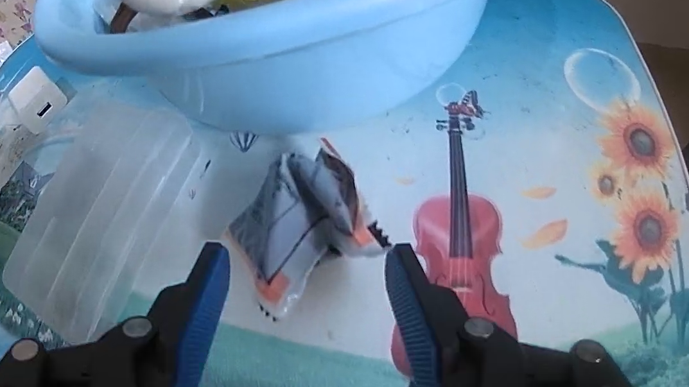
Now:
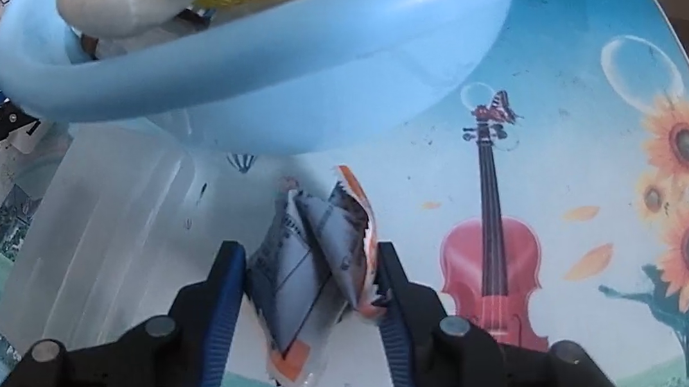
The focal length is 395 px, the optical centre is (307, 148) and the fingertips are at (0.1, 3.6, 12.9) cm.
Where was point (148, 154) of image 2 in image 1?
[159, 131]
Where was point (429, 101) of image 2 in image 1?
[407, 94]
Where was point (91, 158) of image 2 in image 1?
[105, 134]
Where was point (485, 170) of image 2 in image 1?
[454, 154]
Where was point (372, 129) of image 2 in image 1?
[358, 114]
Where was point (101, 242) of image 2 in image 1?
[115, 202]
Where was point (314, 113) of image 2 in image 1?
[308, 92]
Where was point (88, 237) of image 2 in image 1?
[102, 198]
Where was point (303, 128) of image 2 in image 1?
[300, 104]
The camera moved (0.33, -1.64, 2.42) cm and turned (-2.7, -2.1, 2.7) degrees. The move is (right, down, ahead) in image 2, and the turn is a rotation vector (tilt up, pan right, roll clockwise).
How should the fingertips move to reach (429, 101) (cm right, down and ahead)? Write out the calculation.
Same point in image 1: (407, 94)
Lens distortion: small
Without the rotation = (407, 94) rotated by (2.7, 2.1, -2.7) degrees = (420, 69)
Parallax in y = 69 − 101 = -32 px
Pixels from centre = 69 − 148 = -79 px
Depth = (focal length × move down − pixels from centre × move ahead) / parallax = (395 × (-1.64) − (-79) × 2.42) / (-32) = (-647.8 − (-191.18)) / (-32) = -456.62 / (-32) = 14.3 cm
Right of the camera ≈ 4.6 cm
Down from the camera ≈ -1.8 cm
From the fingertips = (right, down, depth) − fingertips = (4.6, -1.8, 14.3) − (0.1, 3.6, 12.9) = (4.5, -5.4, 1.4) cm
Would the fingertips close on that exact spot? no
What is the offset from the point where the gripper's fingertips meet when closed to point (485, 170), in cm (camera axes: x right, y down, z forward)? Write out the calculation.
Same point in image 1: (454, 154)
Lens distortion: small
Without the rotation = (454, 154) rotated by (2.7, 2.1, -2.7) degrees = (471, 128)
Parallax in y = 128 − 170 = -42 px
Pixels from centre = 128 − 148 = -20 px
Depth = (focal length × move down − pixels from centre × move ahead) / parallax = (395 × (-1.64) − (-20) × 2.42) / (-42) = (-647.8 − (-48.4)) / (-42) = -599.4 / (-42) = 14.3 cm
Right of the camera ≈ 7.0 cm
Down from the camera ≈ 0.8 cm
From the fingertips = (right, down, depth) − fingertips = (7.0, 0.8, 14.3) − (0.1, 3.6, 12.9) = (6.9, -2.8, 1.4) cm
Would the fingertips close on that exact spot? no
